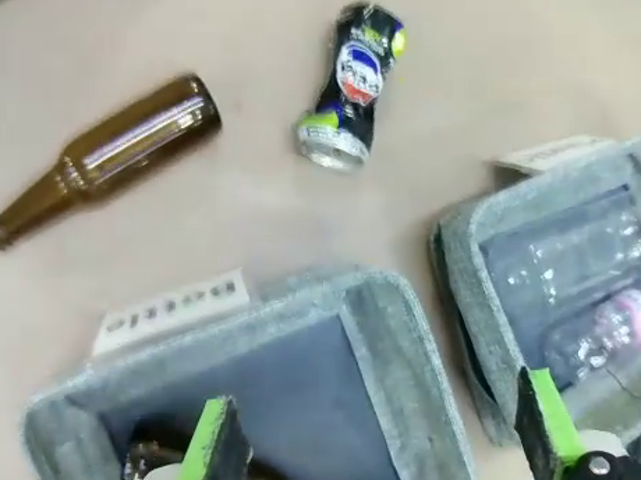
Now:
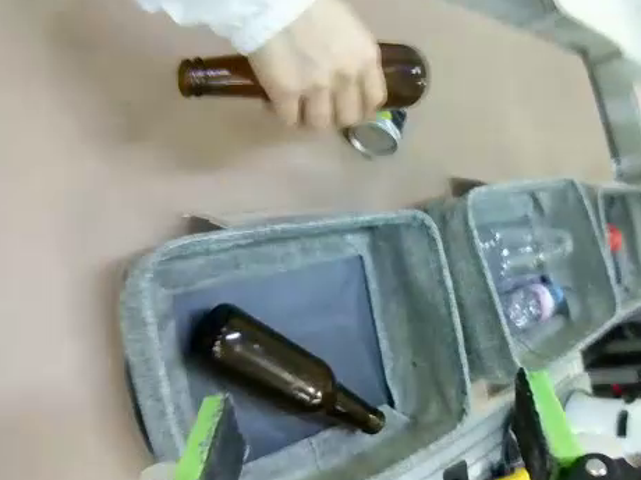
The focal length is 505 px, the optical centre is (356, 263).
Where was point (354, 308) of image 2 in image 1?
[336, 382]
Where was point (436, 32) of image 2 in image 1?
out of view
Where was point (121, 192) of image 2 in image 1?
[30, 311]
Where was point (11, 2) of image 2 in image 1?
out of view
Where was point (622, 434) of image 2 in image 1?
out of view
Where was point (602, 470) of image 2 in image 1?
on the gripper
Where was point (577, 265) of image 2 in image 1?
out of view
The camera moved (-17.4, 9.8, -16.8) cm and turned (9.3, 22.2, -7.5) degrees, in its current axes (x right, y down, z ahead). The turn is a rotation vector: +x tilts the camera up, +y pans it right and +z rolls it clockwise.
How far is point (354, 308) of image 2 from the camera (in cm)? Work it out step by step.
Match in image 1: (336, 382)
Lens distortion: small
Corrected for the turn = (336, 382) rotated by (-9.3, -22.2, 7.5) degrees = (94, 473)
Shift in x = 94 - 354 = -260 px
Pixels from centre = 94 - 356 = -262 px
Depth = (focal length · move right - pixels from centre · move ahead) / shift = (505 · (-17.4) - (-262) · (-16.8)) / (-260) = (-8787 - 4401.6) / (-260) = -13188.6 / (-260) = 50.7 cm
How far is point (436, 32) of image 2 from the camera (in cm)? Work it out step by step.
Match in image 1: out of view, so can't triangulate
Depth ≈ 67.5 cm
